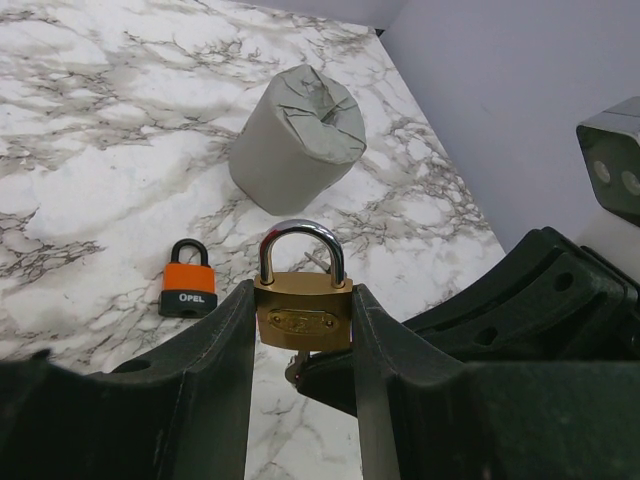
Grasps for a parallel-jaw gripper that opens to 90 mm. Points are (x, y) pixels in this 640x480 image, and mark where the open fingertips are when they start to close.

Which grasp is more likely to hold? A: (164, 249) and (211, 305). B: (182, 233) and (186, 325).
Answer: B

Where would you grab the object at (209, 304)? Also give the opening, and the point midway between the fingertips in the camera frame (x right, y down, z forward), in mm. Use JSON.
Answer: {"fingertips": [[148, 271], [223, 282]], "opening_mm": 65, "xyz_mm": [-119, 29, 343]}

